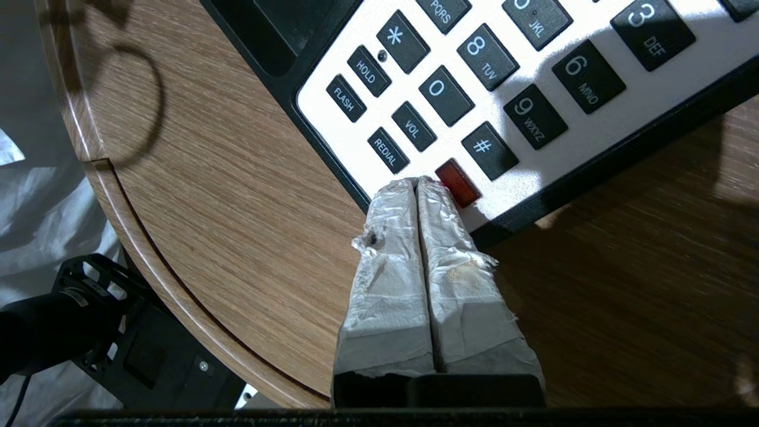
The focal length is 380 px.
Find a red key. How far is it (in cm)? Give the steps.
Pixel: (457, 182)
Edge pixels: (443, 164), (471, 203)
Size in pixels = sqrt((471 - 443)^2 + (203 - 164)^2) = 48 px
True size: about 1.6 cm
Depth = focal length * true size / size in pixels = 380 * 1.6 / 48 = 12.7 cm
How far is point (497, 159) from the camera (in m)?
0.117
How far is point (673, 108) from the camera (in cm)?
9.0
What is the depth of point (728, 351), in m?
0.129
